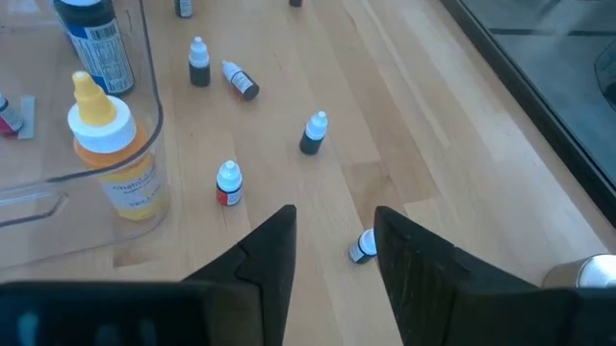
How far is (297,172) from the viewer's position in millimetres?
282

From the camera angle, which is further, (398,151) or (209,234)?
(398,151)

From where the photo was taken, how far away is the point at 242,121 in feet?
0.975

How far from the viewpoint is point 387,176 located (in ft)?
0.996

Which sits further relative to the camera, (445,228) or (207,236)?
(445,228)

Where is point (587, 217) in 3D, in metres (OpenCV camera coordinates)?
(0.306, 0.050, 0.339)

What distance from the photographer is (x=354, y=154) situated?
308mm

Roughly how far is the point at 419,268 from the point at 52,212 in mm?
249

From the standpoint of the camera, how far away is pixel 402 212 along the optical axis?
28.6cm

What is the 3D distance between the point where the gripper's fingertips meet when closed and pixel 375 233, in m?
0.013

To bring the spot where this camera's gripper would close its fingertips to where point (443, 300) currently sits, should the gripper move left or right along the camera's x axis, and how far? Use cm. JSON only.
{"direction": "right", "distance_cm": 1.7}

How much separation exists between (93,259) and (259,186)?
126mm

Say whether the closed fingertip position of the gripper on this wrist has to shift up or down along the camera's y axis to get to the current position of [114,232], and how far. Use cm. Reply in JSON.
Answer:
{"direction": "down", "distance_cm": 2.4}

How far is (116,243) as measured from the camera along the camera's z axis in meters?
0.216

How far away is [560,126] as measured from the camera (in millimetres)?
390

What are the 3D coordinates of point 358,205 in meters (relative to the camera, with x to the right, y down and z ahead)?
(0.045, 0.029, 0.279)

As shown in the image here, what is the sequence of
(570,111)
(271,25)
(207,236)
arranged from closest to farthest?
(207,236) → (271,25) → (570,111)

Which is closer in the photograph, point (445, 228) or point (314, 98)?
point (445, 228)

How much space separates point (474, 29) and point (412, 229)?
511mm

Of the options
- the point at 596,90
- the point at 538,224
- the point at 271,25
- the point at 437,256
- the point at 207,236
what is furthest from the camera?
the point at 596,90

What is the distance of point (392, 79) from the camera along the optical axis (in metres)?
0.384

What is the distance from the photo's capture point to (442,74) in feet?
1.362

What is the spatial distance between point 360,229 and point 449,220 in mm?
92

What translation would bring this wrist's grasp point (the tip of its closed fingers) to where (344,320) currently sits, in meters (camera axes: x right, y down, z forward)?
(0.015, 0.088, 0.116)

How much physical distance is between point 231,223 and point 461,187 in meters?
0.230

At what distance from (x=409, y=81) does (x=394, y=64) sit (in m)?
0.031

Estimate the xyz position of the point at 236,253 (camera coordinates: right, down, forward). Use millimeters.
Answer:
(-16, 18, 70)
